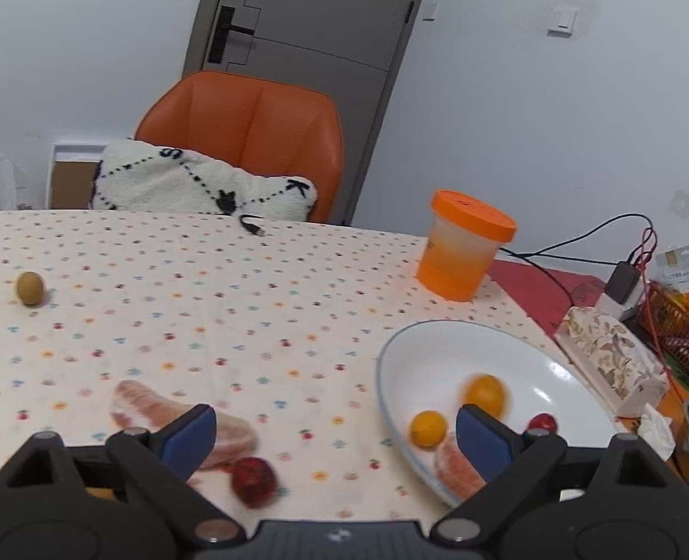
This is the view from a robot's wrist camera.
the point at 60,193 depth estimate (mm): 1294
depth of the point at 520,244 (mm): 1095
the point at 239,453 camera depth (mm): 203
depth reading for the point at 421,315 (mm): 412
camera-to-point at 608,62 distance (mm): 792
the point at 490,180 distance to camera (mm): 1205
camera depth of the point at 354,264 (mm): 478
Distance (the point at 239,453, the point at 354,264) (mm): 304
